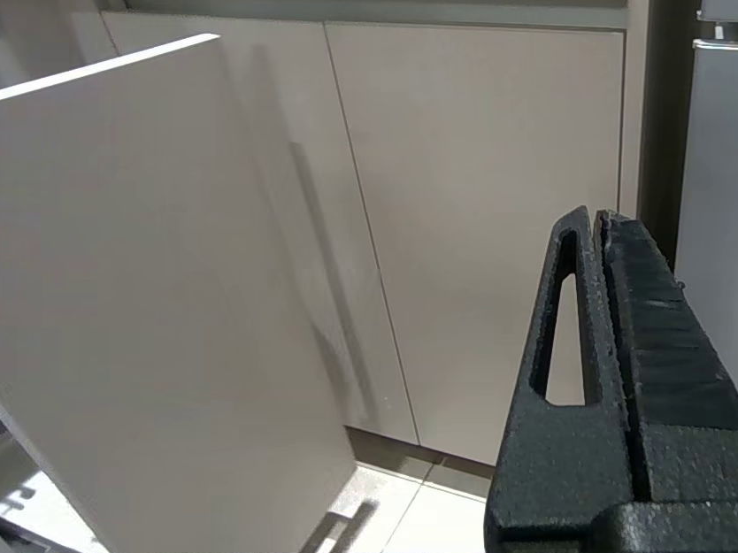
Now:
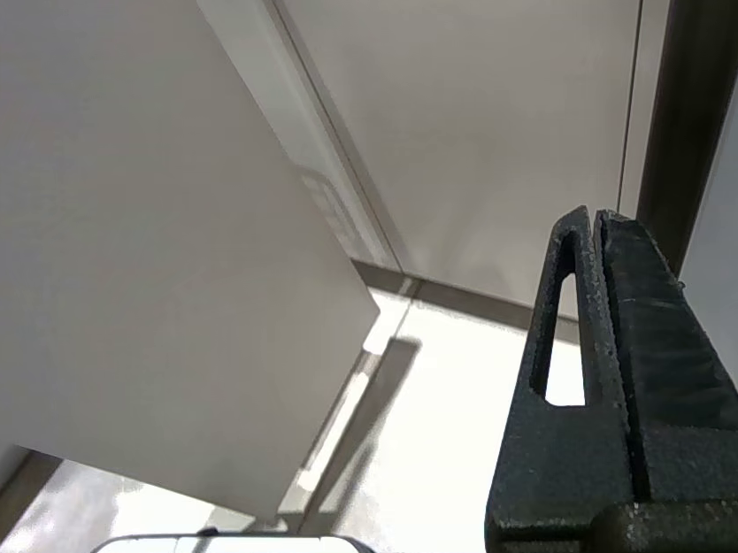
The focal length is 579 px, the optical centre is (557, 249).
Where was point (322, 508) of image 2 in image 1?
out of view
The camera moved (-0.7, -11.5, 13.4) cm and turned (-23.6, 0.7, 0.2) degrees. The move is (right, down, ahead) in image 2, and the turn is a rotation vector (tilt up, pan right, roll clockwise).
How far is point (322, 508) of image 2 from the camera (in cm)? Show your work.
Match in image 1: out of view, so can't triangulate
Depth by eye ≈ 78.6 cm
